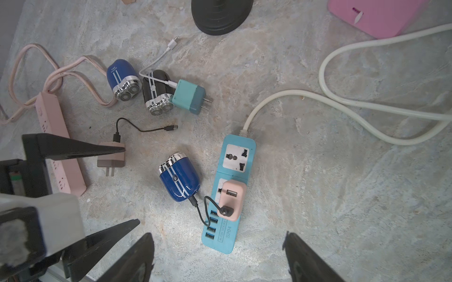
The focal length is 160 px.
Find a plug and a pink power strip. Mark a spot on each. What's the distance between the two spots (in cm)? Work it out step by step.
Plug: at (234, 188), depth ≈ 18.6 cm
Pink power strip: at (66, 168), depth ≈ 30.9 cm
Difference in the image plane ≈ 31.6 cm
Depth difference = 30.9 - 18.6 = 12.3 cm
Distance = √(difference in the image plane² + depth difference²) = √(31.6² + 12.3²) = 33.9 cm
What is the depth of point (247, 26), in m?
0.285
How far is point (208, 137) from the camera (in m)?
0.281
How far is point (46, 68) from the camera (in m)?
0.402
